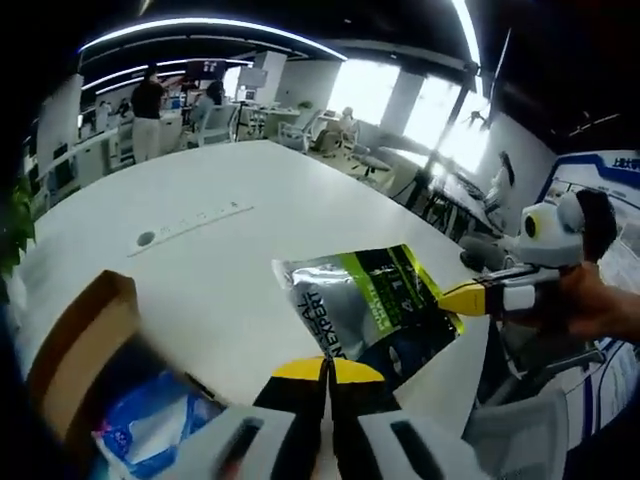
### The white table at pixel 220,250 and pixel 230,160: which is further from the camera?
Farther: pixel 230,160

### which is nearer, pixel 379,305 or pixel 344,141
Pixel 379,305, I think.

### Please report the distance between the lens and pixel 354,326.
The camera is 14.4 cm from pixel 354,326.

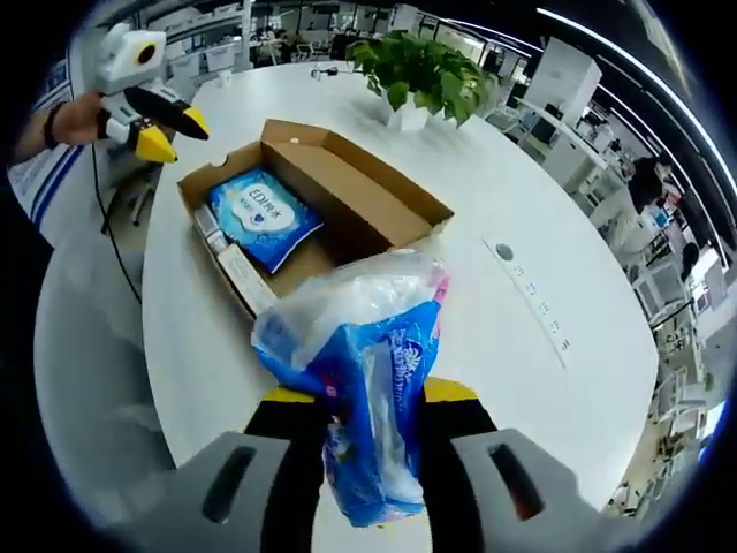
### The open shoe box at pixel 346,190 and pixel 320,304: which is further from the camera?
Farther: the open shoe box at pixel 346,190

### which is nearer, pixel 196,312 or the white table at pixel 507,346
Pixel 196,312, I think.

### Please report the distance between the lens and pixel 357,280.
The camera is 8.7 cm from pixel 357,280.

